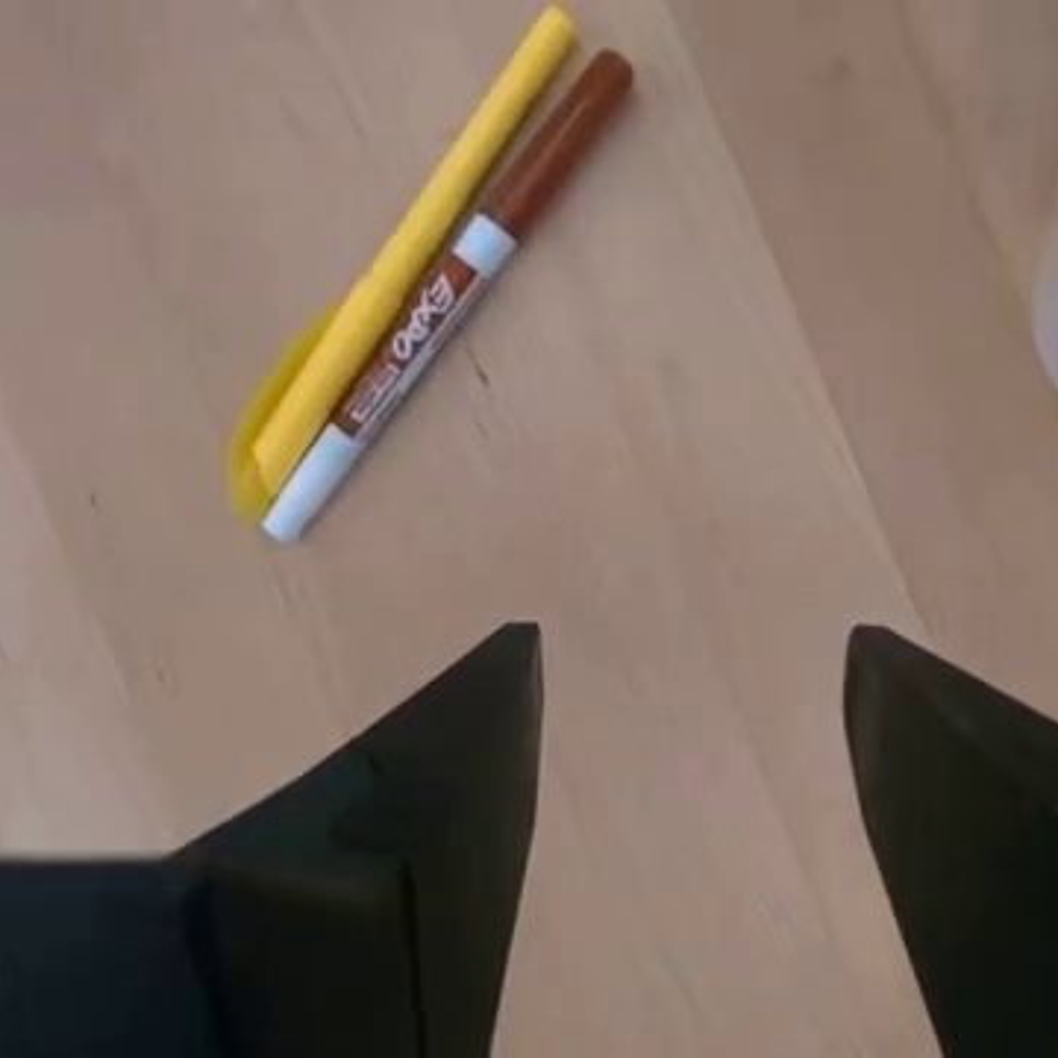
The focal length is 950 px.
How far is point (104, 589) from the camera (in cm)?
23.5
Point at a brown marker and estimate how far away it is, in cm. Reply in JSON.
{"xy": [448, 292], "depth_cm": 21.9}
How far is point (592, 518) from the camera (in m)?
0.226
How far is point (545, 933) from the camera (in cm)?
23.0
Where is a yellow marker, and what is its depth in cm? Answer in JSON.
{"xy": [277, 427], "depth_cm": 22.2}
